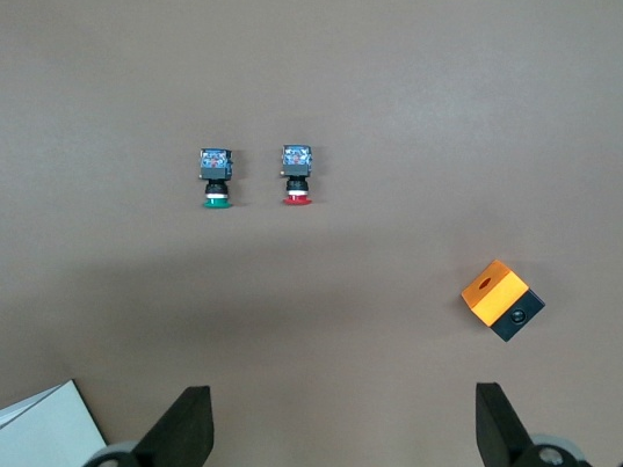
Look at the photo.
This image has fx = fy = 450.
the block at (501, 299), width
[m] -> 0.089 meters.
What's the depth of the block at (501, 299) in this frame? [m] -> 0.569 meters.
